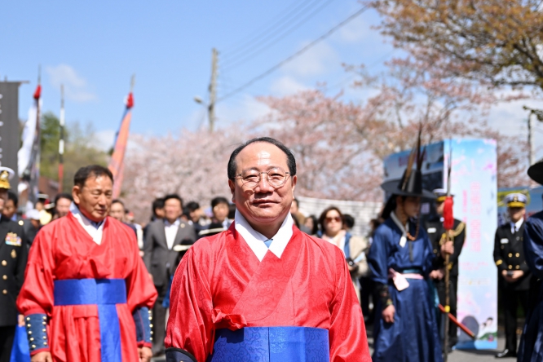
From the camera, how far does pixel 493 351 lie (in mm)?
11784

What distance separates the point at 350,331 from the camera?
288 centimetres

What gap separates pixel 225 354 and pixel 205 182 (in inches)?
1150

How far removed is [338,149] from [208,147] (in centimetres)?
643

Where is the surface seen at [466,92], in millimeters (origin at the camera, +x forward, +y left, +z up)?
(23194, -5764, 2608)

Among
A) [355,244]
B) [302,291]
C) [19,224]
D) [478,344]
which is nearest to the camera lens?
[302,291]

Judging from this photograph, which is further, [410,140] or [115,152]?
[410,140]

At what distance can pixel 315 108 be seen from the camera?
2802 centimetres

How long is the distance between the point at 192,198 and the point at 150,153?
3608mm

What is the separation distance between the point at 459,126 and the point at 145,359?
2018 cm

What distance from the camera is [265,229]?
9.47 ft

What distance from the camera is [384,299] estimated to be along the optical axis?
722cm

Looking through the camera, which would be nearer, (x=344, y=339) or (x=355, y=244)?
(x=344, y=339)

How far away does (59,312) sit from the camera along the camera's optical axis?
15.3ft

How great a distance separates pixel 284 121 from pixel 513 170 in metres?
9.02

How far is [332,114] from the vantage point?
27470 millimetres

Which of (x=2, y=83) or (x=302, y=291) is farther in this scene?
(x=2, y=83)

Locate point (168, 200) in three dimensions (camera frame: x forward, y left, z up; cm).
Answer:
(1059, 144, -27)

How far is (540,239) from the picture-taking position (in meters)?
5.50

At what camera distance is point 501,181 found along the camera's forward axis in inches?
932

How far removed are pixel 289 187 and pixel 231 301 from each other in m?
0.50

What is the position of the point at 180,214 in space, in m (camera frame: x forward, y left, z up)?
(10.92, 1.31, -0.48)

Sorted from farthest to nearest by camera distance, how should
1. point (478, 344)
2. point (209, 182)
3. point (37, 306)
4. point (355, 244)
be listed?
1. point (209, 182)
2. point (478, 344)
3. point (355, 244)
4. point (37, 306)
